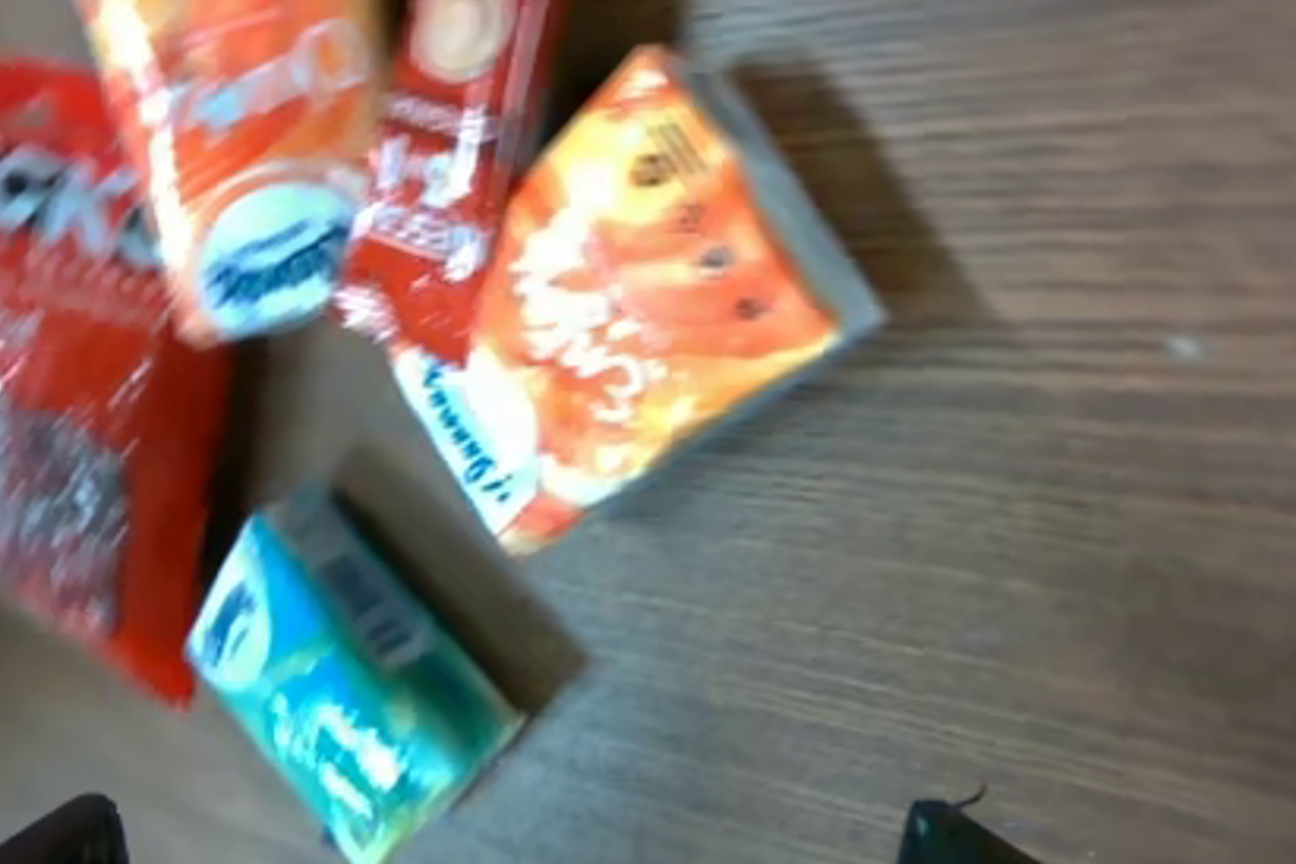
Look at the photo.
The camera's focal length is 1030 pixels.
> Does the orange tissue pack fit in 20 mm of space side to side? (Y/N)
N.
> how far away is the orange tissue pack from the camera in this shot
Report lengths in millimeters. Digits only.
149
> How far back from the lens is the red sachet (millimeters)? Digits only.
163
